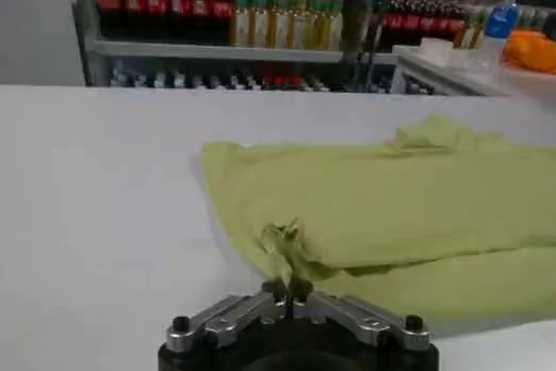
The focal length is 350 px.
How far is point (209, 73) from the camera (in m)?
1.45
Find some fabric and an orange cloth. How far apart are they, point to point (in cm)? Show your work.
Fabric: at (442, 221), depth ~ 32.6 cm
Orange cloth: at (533, 52), depth ~ 106.3 cm
Gap in the image plane ~ 80.1 cm
Depth gap = 106.3 - 32.6 = 73.7 cm
Distance = sqrt(gap in the image plane**2 + depth gap**2) = sqrt(80.1**2 + 73.7**2) = 108.8 cm
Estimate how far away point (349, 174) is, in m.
0.38
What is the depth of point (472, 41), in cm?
148.0
